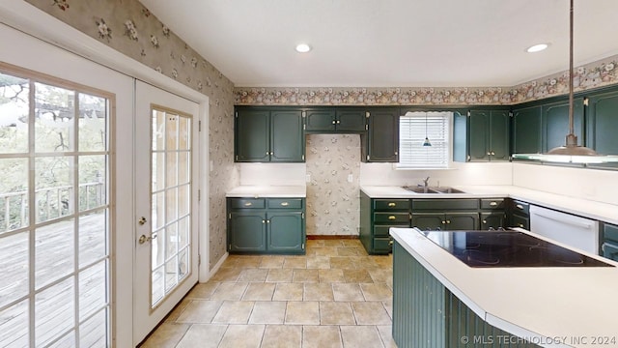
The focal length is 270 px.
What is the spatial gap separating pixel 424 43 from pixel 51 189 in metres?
2.95

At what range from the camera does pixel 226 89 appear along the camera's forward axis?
379 cm

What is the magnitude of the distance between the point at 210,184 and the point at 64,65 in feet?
6.26

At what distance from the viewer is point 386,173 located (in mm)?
4512

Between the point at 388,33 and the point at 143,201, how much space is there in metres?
2.41

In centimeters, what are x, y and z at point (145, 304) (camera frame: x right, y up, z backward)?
(-127, -101, -212)

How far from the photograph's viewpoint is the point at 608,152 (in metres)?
2.75

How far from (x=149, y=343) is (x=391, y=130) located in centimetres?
381

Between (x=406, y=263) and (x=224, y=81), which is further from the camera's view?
(x=224, y=81)

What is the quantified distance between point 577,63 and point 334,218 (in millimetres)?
3651

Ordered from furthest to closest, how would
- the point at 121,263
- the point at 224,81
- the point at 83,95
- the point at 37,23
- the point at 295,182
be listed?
the point at 295,182 > the point at 224,81 > the point at 121,263 > the point at 83,95 > the point at 37,23

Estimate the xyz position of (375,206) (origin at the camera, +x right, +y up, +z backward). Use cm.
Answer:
(93, -46, -386)

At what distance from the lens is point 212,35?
243 cm

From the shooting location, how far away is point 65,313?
1453mm

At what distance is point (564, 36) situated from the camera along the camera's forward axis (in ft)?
7.90

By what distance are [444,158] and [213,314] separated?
158 inches

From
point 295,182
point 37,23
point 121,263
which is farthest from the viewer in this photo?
point 295,182

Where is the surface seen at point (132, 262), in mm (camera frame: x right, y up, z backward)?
(-1261, -632, -1961)

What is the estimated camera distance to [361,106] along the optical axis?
4180mm

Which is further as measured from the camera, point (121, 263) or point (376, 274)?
point (376, 274)

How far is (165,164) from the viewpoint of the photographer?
2.38 metres

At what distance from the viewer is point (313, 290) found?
2967 millimetres

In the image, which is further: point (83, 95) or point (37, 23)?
point (83, 95)
